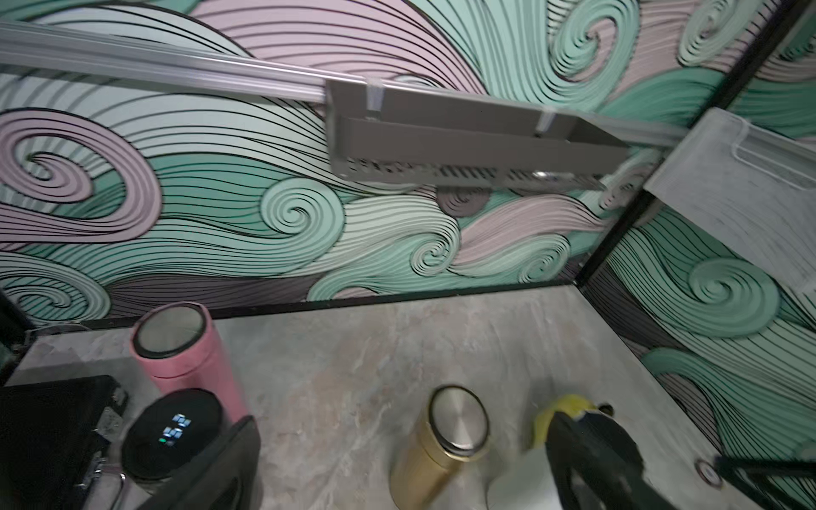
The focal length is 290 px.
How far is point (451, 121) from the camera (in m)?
0.408
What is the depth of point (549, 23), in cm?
39.5
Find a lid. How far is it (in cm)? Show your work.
Position in the image: (460, 426)
Opposite edges: (430, 420), (488, 420)
Size in the image = 488 - 430 = 58 px
Physical size ≈ 5.4 cm
Depth = focal length · physical size / size in the image = 290 · 5.4 / 58 = 27.0 cm
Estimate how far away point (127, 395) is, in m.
0.398
